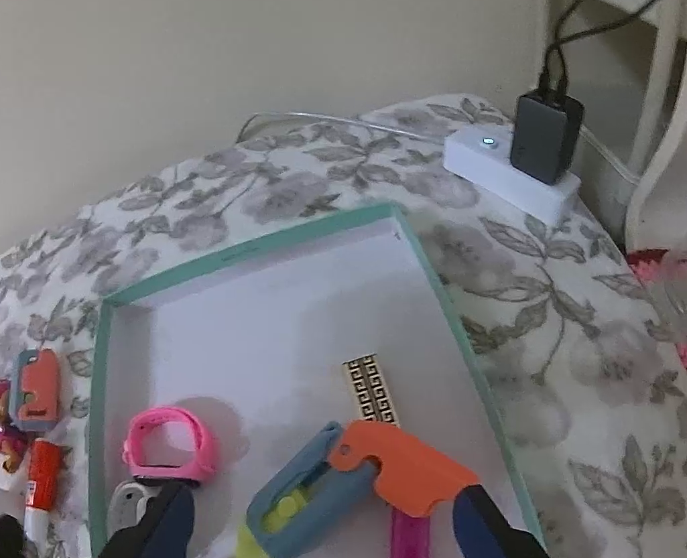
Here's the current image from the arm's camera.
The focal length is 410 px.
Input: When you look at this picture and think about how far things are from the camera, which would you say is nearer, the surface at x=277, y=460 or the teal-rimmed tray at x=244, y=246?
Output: Depth-wise, of the surface at x=277, y=460 and the teal-rimmed tray at x=244, y=246, the nearer is the surface at x=277, y=460.
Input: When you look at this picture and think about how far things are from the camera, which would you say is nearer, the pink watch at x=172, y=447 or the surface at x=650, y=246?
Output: Depth-wise, of the pink watch at x=172, y=447 and the surface at x=650, y=246, the nearer is the pink watch at x=172, y=447.
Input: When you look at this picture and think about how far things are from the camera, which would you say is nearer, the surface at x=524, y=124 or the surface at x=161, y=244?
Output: Depth-wise, of the surface at x=524, y=124 and the surface at x=161, y=244, the nearer is the surface at x=524, y=124.
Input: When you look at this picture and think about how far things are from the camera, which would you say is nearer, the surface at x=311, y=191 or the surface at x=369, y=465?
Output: Depth-wise, of the surface at x=311, y=191 and the surface at x=369, y=465, the nearer is the surface at x=369, y=465.
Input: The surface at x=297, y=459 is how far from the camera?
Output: Seen from the camera, the surface at x=297, y=459 lies at a depth of 185 millimeters.
